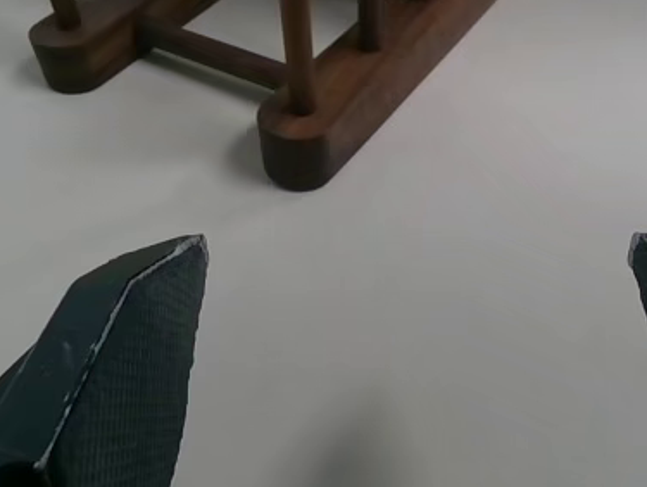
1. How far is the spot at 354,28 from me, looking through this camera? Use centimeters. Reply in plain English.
Seen from the camera, the spot at 354,28 lies at a depth of 21.9 centimeters.
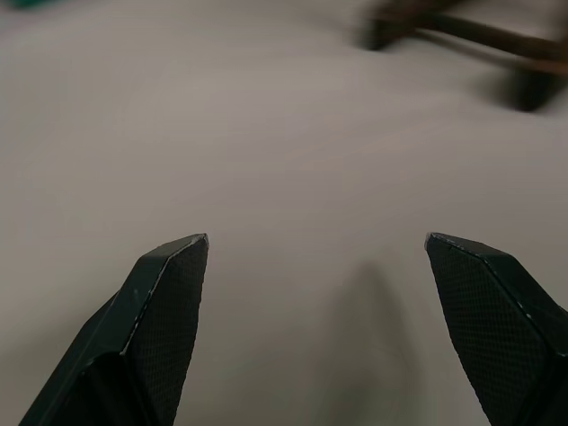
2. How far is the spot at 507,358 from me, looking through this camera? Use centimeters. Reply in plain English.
Seen from the camera, the spot at 507,358 lies at a depth of 6.6 centimeters.
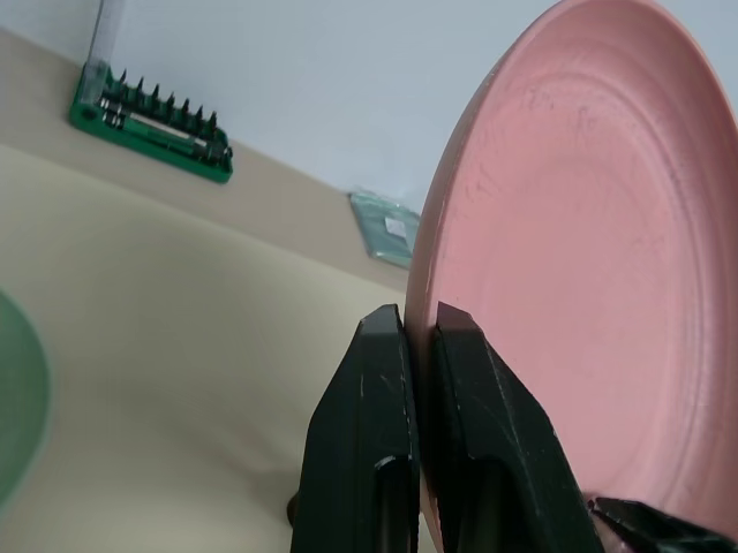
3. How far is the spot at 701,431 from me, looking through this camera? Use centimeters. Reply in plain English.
Seen from the camera, the spot at 701,431 lies at a depth of 19.1 centimeters.
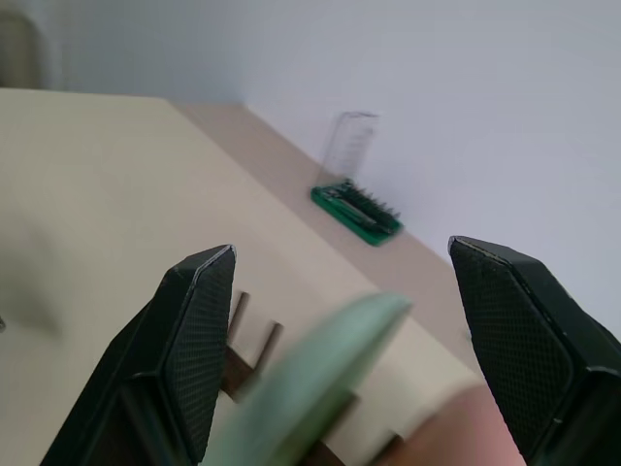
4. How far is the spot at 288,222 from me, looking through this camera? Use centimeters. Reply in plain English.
Seen from the camera, the spot at 288,222 lies at a depth of 60.0 centimeters.
